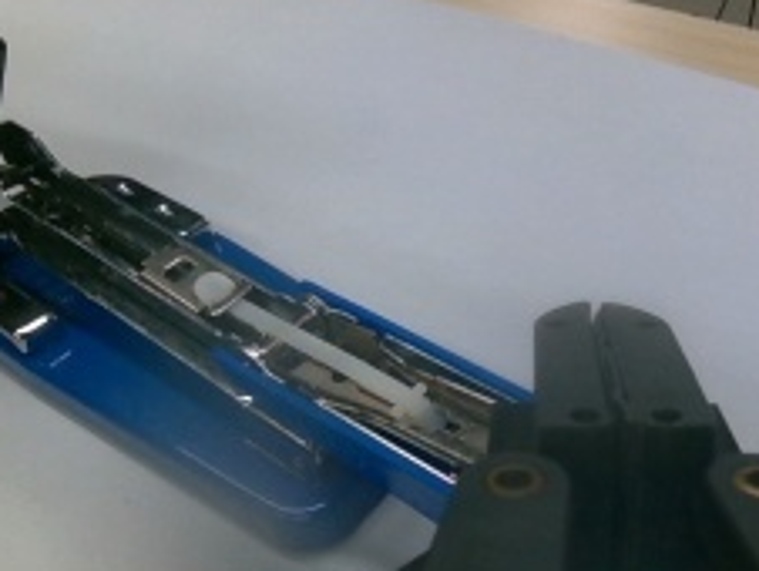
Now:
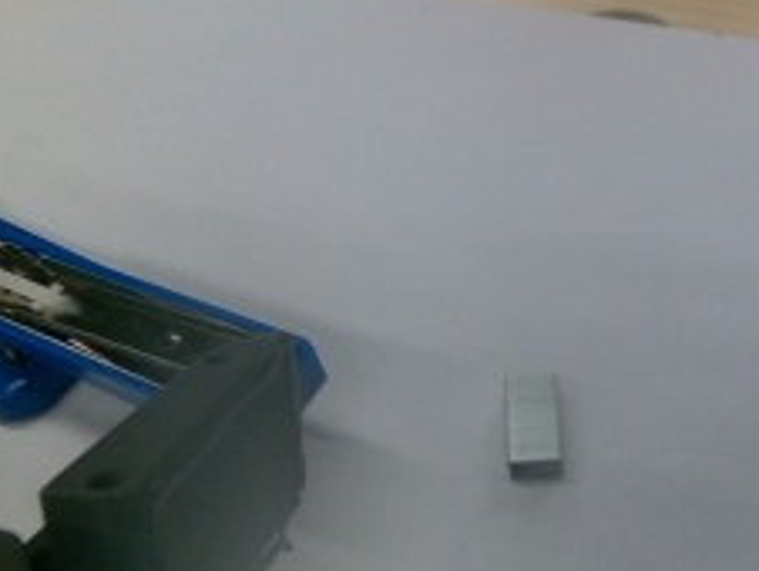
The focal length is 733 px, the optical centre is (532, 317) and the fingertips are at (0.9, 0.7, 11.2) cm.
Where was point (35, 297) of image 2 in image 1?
[392, 398]
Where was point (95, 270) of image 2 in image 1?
[468, 369]
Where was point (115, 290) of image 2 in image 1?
[492, 399]
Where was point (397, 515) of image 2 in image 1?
out of view
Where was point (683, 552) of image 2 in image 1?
out of view
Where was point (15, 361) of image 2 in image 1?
[321, 468]
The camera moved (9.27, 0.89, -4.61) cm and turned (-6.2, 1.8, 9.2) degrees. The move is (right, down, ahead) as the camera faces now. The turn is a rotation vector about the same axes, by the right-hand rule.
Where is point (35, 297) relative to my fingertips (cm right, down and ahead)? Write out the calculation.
Match in image 1: (392, 398)
Lens distortion: small
With the camera's turn undone = (392, 398) rotated by (6.2, -1.8, -9.2) degrees = (378, 342)
Disparity in x = 378 - 35 = 343 px
Pixels from centre = 378 - 532 = -154 px
Depth = (focal length × move right - pixels from centre × move ahead) / disparity = (733 × 9.27 - (-154) × (-4.61)) / 343 = (6794.91 - 709.94) / 343 = 6084.97 / 343 = 17.7 cm
Right of the camera = (x - centre x) × depth / focal length = (35 - 532) × 17.7 / 733 = -12.0 cm
Down from the camera = (y - centre y) × depth / focal length = (297 - 317) × 17.7 / 733 = -0.5 cm
Offset = (right, down, depth) - fingertips = (-12.0, -0.5, 17.7) - (0.9, 0.7, 11.2) = (-12.9, -1.2, 6.5) cm
Between the fingers? no
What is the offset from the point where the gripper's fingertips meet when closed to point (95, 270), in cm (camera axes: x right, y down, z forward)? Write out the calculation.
Match in image 1: (468, 369)
Lens distortion: small
With the camera's turn undone = (468, 369) rotated by (6.2, -1.8, -9.2) degrees = (448, 301)
Disparity in x = 448 - 95 = 353 px
Pixels from centre = 448 - 532 = -84 px
Depth = (focal length × move right - pixels from centre × move ahead) / disparity = (733 × 9.27 - (-84) × (-4.61)) / 353 = (6794.91 - 387.24) / 353 = 6407.67 / 353 = 18.2 cm
Right of the camera = (x - centre x) × depth / focal length = (95 - 532) × 18.2 / 733 = -10.9 cm
Down from the camera = (y - centre y) × depth / focal length = (270 - 317) × 18.2 / 733 = -1.2 cm
Offset = (right, down, depth) - fingertips = (-10.9, -1.2, 18.2) - (0.9, 0.7, 11.2) = (-11.8, -1.9, 7.0) cm
Between the fingers? no
